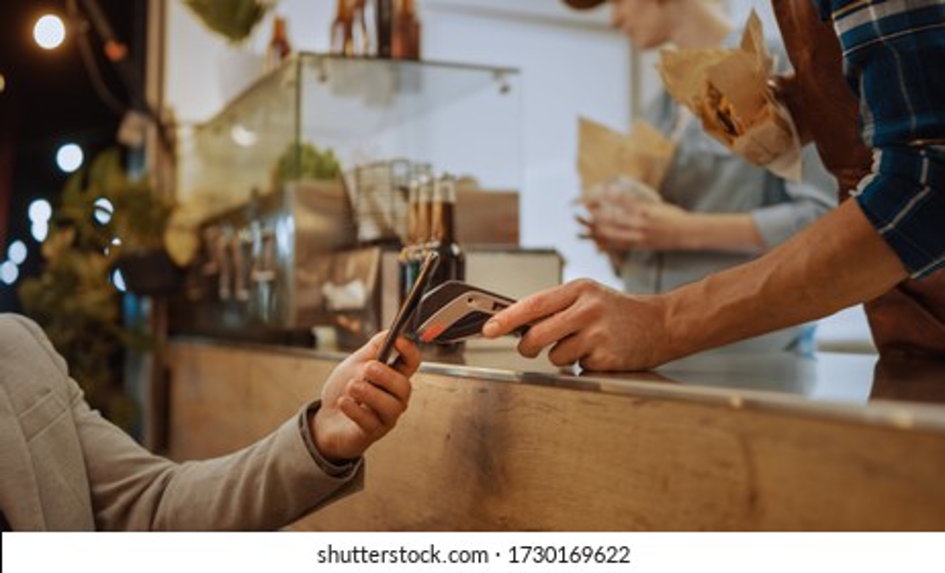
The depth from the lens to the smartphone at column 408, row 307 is 175 cm.
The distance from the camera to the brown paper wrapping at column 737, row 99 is 218 cm.
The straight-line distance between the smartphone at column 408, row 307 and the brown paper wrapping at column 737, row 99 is 68 cm.
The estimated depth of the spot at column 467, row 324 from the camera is 187 cm.
